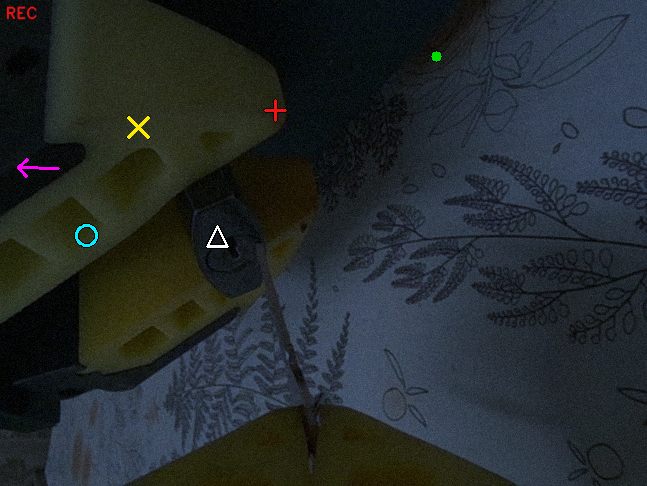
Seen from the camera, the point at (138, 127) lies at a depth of 3.0 inches.
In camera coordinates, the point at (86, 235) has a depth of 3.4 inches.
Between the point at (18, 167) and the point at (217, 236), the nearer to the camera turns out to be the point at (18, 167).
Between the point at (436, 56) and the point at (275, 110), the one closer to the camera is the point at (275, 110).
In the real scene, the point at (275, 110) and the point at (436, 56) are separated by 2.5 inches, point to point.
